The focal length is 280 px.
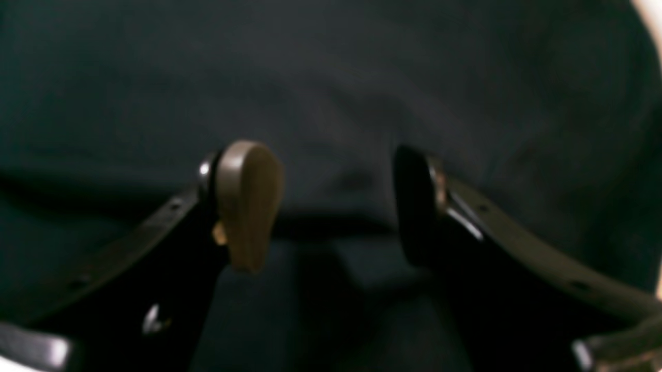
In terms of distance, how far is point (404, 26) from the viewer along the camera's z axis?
0.572 ft

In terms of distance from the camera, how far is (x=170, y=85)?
0.183 meters

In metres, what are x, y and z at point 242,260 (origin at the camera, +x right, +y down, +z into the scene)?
(-0.028, 0.023, 0.089)

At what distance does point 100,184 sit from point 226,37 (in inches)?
4.67

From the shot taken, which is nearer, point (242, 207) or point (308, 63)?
point (242, 207)

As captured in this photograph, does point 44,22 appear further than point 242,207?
Yes

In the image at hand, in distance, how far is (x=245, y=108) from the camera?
17.3 cm

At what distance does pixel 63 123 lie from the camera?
0.178m

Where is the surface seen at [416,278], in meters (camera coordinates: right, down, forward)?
(0.038, 0.042, 0.128)

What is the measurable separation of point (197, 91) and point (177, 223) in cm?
13.7

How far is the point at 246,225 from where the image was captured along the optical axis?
85 mm

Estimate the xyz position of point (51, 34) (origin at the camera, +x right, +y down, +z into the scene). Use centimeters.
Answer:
(-20.6, -11.1, 20.4)

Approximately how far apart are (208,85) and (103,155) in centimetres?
7.6

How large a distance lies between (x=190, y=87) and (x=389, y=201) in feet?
0.475

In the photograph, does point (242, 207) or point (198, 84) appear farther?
point (198, 84)

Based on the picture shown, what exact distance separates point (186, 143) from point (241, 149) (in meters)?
0.107

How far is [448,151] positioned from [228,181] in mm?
115

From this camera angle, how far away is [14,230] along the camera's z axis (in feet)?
0.508

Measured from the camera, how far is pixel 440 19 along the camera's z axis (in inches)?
6.82

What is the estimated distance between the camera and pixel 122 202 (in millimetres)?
158

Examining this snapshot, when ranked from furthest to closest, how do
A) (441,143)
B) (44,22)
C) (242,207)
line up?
(44,22), (441,143), (242,207)

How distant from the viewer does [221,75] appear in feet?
0.591

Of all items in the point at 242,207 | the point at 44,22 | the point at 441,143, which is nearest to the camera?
the point at 242,207
